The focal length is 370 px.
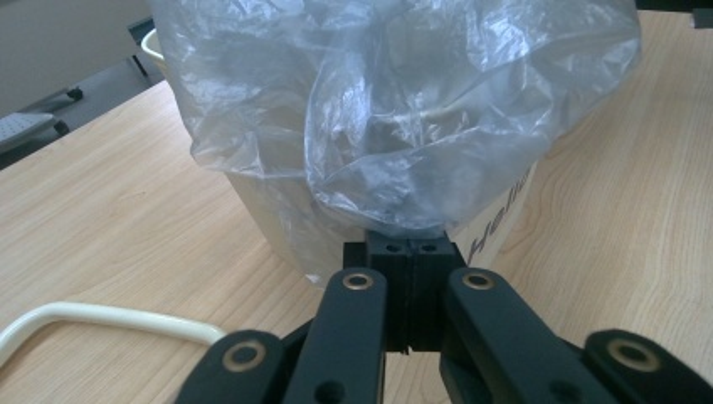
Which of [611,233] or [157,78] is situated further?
[157,78]

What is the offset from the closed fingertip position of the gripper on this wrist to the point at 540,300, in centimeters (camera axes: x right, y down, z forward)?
(9.1, 4.7, 8.6)

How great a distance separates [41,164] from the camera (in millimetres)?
375

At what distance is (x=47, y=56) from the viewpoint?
3.740 ft

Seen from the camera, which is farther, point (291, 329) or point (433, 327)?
point (291, 329)

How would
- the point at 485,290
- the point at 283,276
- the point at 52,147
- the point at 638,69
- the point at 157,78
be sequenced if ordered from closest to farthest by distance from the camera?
the point at 485,290, the point at 283,276, the point at 638,69, the point at 52,147, the point at 157,78

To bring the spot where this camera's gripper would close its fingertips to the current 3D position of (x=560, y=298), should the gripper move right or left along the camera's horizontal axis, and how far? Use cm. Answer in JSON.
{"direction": "right", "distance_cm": 10.1}

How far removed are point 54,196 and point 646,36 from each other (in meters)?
0.605

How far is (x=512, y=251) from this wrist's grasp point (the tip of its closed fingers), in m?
0.141

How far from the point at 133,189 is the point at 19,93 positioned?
3.987 ft

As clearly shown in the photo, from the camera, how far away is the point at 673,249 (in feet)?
0.685

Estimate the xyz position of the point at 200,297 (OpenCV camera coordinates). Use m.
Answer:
(-0.101, 0.061, 0.234)

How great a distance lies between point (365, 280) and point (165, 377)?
0.602 ft

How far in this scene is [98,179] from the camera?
342 mm

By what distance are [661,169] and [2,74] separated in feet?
5.094

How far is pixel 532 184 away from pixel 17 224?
42.1 centimetres

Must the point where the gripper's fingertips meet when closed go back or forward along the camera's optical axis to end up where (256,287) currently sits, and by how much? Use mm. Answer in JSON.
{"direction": "forward", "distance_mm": 119}

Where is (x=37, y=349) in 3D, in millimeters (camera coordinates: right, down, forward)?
(-197, 91, 224)

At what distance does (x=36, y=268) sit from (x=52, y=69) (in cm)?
124.9

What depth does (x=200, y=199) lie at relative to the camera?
0.299 meters

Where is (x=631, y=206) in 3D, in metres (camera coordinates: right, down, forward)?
(0.177, 0.003, 0.234)

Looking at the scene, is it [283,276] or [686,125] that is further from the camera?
[686,125]

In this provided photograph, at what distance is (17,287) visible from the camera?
26.2cm

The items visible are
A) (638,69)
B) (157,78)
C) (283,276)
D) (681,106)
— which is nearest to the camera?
(283,276)

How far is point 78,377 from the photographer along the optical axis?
8.17 inches

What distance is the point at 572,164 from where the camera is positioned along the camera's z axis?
26.7cm

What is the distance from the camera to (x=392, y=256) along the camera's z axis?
0.274 ft
